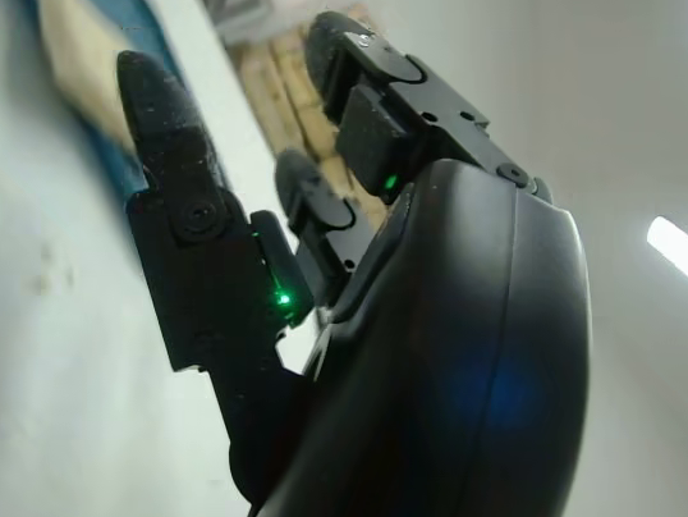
The z-distance from the camera to pixel [123, 182] is 8.1 inches.
The real-world distance between pixel [101, 96] and pixel [99, 182] is approximately 1.8 inches.
The Euclidean distance from pixel [110, 151] to pixel [123, 182] measures 0.7 inches.
Seen from the camera, pixel [101, 96] lies at a depth of 7.0 inches.
Pixel [253, 470] sits 2.6 inches from the camera.
From where the picture was taken, pixel [110, 151] is about 8.0 inches away.
